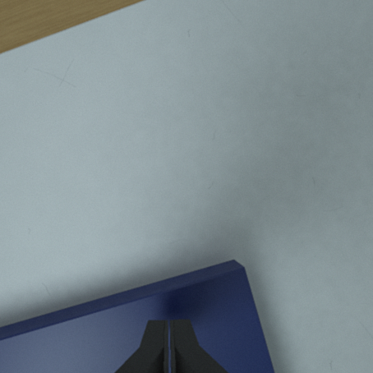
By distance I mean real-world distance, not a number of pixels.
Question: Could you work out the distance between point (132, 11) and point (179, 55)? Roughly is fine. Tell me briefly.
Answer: That's roughly 0.04 meters.

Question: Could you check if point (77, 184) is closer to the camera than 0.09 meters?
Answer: no

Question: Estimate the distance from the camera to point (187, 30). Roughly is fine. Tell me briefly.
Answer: 0.20 meters from the camera.

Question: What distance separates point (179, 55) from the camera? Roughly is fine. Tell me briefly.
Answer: 0.19 meters.

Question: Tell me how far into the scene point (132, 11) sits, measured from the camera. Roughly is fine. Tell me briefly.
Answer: 0.19 meters, roughly.

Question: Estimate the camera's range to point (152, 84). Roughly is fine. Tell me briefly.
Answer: I'd estimate 0.19 meters.

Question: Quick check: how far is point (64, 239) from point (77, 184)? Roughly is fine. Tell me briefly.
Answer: ~0.03 meters

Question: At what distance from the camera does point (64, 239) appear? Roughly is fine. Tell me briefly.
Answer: Looks like 0.18 meters.

